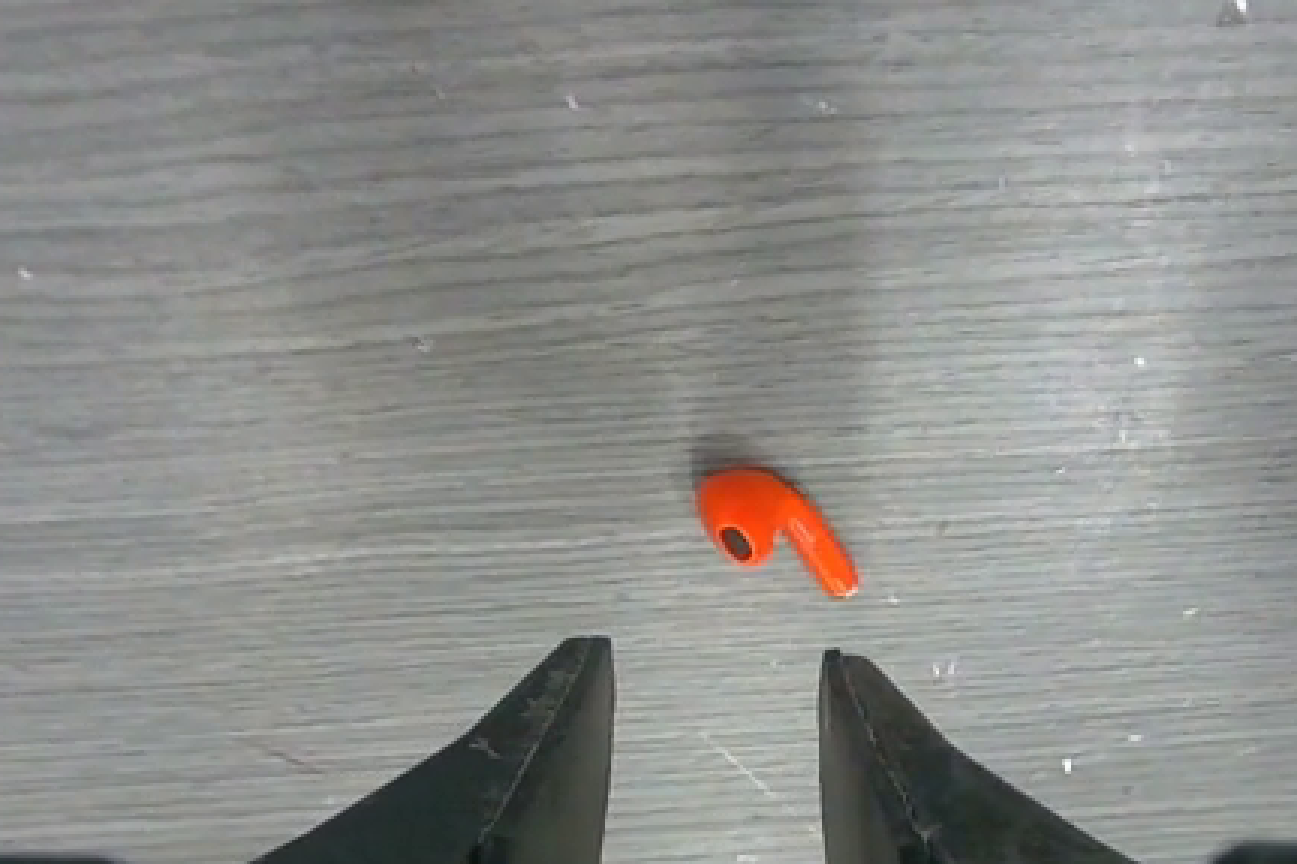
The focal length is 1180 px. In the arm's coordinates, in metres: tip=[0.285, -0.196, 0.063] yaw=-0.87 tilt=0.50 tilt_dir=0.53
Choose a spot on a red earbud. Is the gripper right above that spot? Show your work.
Red earbud: at (747, 507)
Where the gripper would land: (684, 523)
Gap right in the picture ≈ 0.009 m
Gap up in the picture ≈ 0.006 m
Picture right, in the arm's axes = (cos(yaw), sin(yaw)) = (cos(-0.87), sin(-0.87)) = (0.645, -0.764)
Picture up, in the arm's axes = (-sin(yaw), cos(yaw)) = (0.764, 0.645)
Move = gap right · picture right + gap up · picture up = 0.009 · (0.645, -0.764) + 0.006 · (0.764, 0.645) = (0.010, -0.003) m
New position = tip + move = (0.285, -0.196) + (0.010, -0.003) = (0.295, -0.199) m
Length of the move = √(0.010² + (-0.003)²) = 0.010 m
Lined up (within 0.02 m)? 0.010 < 0.02, so yes
